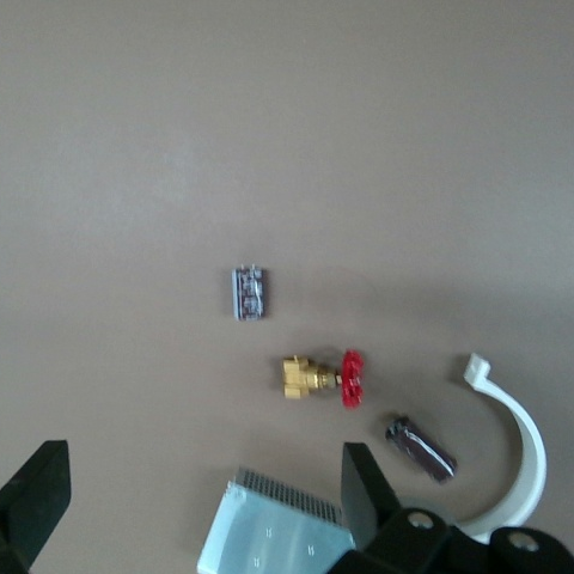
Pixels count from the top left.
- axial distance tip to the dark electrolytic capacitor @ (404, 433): 0.254 meters
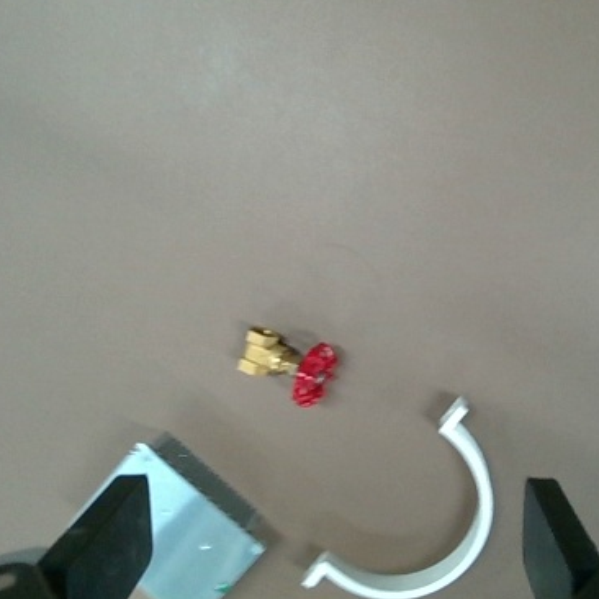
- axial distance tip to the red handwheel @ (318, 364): 0.311 meters
